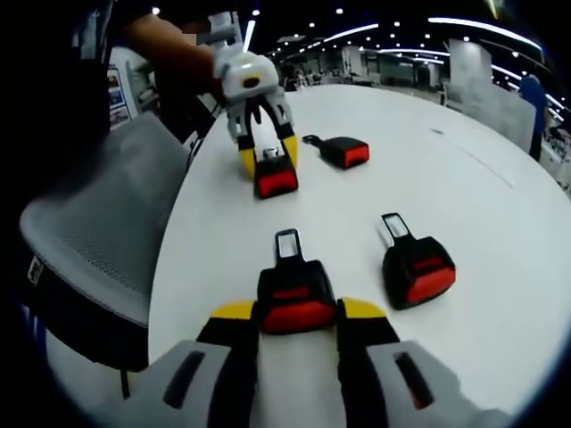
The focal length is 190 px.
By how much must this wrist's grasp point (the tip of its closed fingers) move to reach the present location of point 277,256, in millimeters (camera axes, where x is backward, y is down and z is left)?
(-33, -29, 16)

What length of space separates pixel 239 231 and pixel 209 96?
1.27 metres

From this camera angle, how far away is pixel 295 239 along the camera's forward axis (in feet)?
0.56

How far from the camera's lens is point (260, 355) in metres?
0.10

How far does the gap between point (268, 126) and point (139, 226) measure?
42.8 centimetres

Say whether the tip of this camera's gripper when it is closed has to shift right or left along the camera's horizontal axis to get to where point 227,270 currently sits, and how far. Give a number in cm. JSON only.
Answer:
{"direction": "left", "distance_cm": 6.3}

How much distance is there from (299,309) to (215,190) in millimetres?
229

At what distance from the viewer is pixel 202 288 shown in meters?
0.15

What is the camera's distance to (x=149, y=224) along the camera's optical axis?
227mm

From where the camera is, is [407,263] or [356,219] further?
[356,219]

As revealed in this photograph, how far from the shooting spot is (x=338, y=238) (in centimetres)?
16.9

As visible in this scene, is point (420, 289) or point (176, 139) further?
point (176, 139)

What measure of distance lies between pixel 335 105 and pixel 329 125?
0.29 m

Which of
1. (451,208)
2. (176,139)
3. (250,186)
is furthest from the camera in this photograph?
(176,139)

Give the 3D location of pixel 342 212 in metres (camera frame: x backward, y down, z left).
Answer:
(-0.192, -0.006, -0.052)

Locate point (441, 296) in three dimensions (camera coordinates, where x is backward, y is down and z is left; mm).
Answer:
(-105, 62, -119)

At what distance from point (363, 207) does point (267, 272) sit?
4.90 inches

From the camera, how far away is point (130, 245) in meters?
0.17

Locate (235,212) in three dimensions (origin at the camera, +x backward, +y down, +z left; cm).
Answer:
(-22.2, -0.7, 6.9)

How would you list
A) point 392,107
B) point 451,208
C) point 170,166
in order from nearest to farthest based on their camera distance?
point 451,208
point 170,166
point 392,107

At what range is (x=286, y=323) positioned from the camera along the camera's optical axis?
102mm

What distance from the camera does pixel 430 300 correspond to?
0.10 m

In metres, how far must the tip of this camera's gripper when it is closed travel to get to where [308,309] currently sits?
0.03

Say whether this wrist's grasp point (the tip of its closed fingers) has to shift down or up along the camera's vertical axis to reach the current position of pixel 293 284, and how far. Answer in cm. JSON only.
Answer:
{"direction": "up", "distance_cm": 1.9}

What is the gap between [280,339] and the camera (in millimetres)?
112

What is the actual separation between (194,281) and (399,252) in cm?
17.7

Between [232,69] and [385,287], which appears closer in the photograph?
[385,287]
